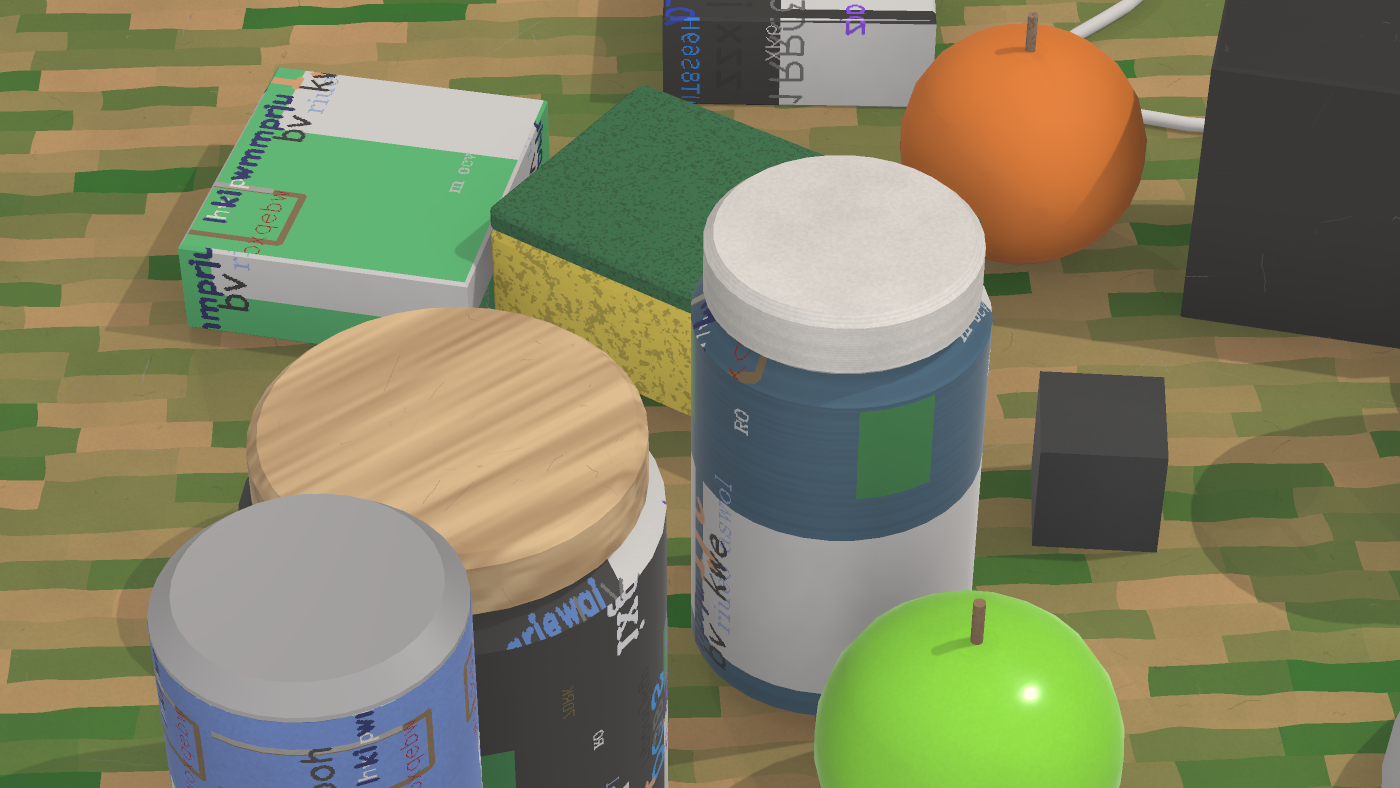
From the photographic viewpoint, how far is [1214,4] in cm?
90.8

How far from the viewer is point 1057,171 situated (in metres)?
0.779

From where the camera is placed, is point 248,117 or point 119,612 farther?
point 248,117

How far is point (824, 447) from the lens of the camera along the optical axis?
639mm

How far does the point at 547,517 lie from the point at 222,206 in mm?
243

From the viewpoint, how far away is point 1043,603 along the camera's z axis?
0.722 meters

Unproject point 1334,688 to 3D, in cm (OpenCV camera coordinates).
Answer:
(13.7, 6.4, 70.2)

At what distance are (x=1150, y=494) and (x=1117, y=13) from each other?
0.713 ft

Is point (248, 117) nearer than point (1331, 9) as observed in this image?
No

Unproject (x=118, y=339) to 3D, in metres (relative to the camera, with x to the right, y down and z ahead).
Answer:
(-0.142, -0.013, 0.793)

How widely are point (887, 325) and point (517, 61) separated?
11.29 inches

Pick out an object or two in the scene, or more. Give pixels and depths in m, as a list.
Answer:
- cube (1099, 461): 0.719 m
- jar (515, 513): 0.577 m

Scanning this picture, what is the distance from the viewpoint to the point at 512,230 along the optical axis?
0.768 meters

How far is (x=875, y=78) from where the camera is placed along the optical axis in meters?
0.862

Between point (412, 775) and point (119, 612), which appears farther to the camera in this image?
point (119, 612)

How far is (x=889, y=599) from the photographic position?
0.668 m

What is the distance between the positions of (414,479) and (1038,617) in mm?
135

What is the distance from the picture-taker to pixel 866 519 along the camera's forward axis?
25.64 inches
